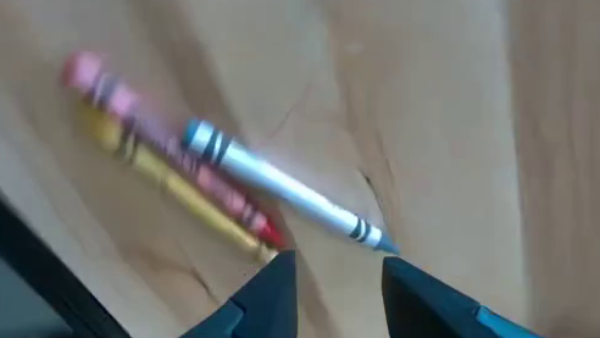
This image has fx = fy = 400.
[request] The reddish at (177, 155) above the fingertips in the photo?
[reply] yes
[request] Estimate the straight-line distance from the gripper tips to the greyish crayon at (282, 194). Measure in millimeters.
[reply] about 48mm
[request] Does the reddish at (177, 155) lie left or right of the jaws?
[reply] left
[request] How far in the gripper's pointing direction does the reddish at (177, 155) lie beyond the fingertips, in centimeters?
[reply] about 4cm
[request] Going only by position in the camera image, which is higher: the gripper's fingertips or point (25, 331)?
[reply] the gripper's fingertips
